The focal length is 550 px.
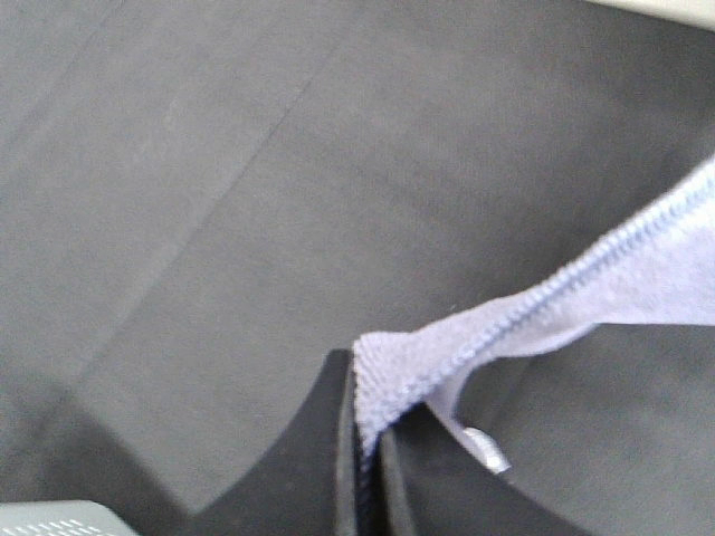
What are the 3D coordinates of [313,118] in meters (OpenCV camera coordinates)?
(-0.042, -0.124, 0.546)

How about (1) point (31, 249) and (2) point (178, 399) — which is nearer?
(2) point (178, 399)

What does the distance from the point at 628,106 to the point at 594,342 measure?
7.75 inches

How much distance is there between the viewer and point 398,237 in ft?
1.574

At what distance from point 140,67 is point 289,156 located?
24.1cm

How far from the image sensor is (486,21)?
52.1cm

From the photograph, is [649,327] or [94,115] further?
[94,115]

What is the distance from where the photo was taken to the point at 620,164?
442 mm

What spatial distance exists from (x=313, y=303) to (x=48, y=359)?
0.281 meters

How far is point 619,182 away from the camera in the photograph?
0.438 metres

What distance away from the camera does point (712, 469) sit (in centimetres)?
36.2

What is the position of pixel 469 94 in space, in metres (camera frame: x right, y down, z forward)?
(0.104, -0.136, 0.503)

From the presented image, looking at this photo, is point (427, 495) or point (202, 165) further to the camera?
point (202, 165)

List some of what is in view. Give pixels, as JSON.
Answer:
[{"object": "towel", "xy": [536, 307]}]

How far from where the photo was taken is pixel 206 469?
0.464 metres

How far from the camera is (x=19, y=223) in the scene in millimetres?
619

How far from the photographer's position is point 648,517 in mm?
365

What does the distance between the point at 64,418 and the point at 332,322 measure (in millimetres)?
275
